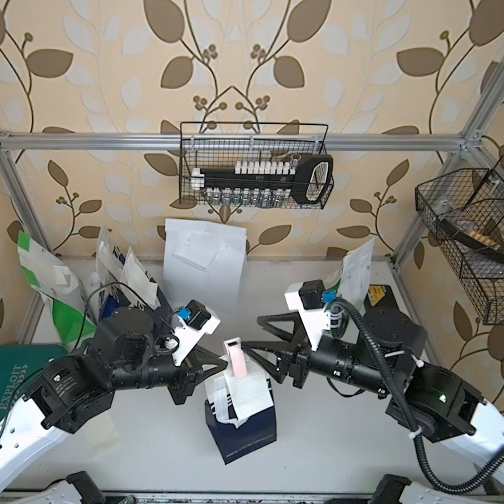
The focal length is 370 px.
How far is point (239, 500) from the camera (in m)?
0.781
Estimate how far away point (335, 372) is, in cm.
50.0
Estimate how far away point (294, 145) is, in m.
0.922
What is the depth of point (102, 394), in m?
0.455
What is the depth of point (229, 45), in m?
0.788
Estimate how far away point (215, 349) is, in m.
0.584
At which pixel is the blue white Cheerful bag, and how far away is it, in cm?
(110, 266), 91.7 cm
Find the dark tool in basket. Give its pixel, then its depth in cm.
(468, 232), 76.2 cm
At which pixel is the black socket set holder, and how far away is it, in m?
(304, 178), 0.848 m
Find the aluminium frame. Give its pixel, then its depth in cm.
(474, 144), 89.8 cm
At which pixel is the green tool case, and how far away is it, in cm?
(11, 367), 92.4 cm
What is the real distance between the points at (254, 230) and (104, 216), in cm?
47.4
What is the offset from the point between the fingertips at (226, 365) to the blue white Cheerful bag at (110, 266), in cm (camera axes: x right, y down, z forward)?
-27.0, -18.8, 31.3
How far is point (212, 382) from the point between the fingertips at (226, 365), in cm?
4.0
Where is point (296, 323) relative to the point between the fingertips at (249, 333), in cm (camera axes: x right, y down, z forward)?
7.1, -1.7, -1.4
